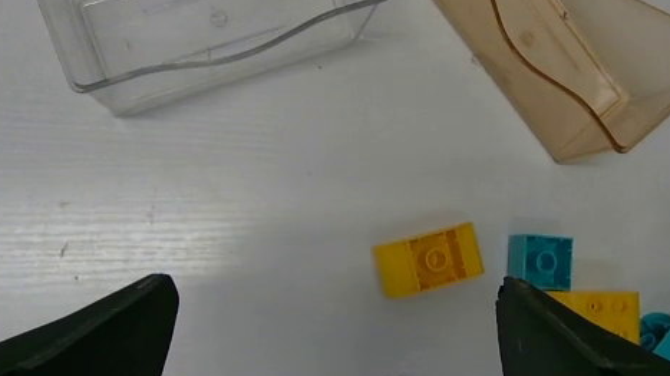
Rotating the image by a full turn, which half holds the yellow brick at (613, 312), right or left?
right
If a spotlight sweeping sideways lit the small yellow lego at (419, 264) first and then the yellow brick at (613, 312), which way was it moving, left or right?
right
